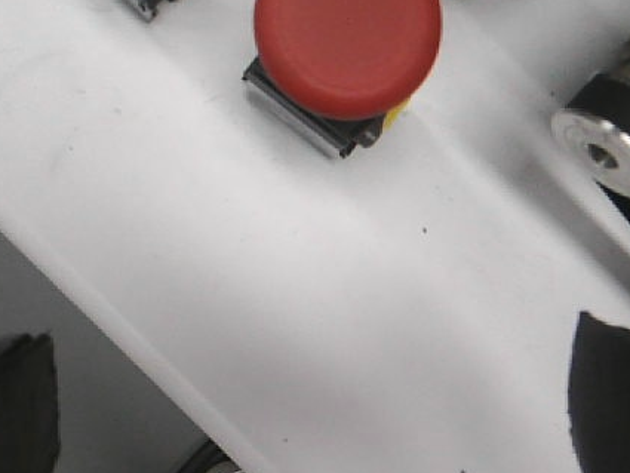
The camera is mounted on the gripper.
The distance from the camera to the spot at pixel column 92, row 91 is 21 centimetres.
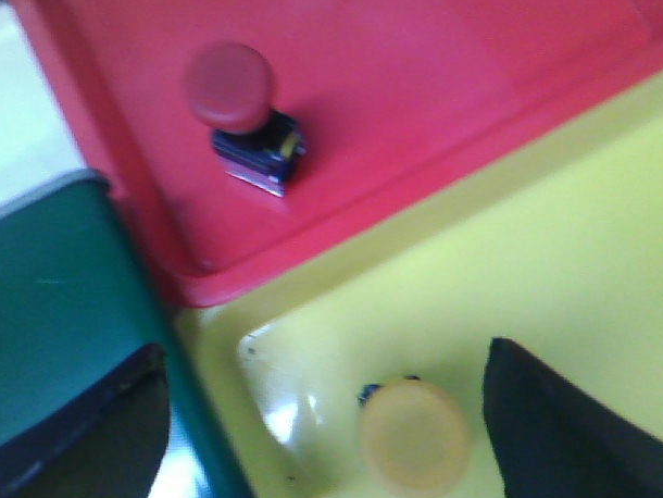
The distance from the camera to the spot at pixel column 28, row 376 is 20 centimetres.
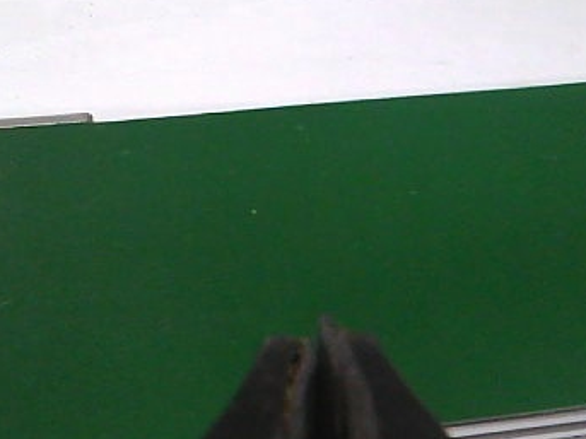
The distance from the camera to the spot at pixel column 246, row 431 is 8 centimetres.
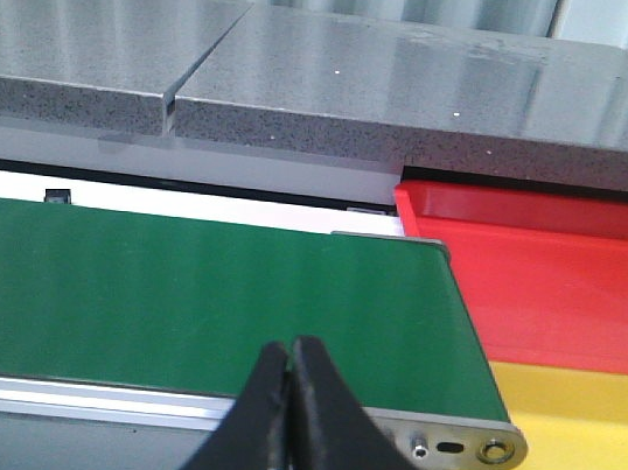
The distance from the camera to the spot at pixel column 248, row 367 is 26 centimetres.
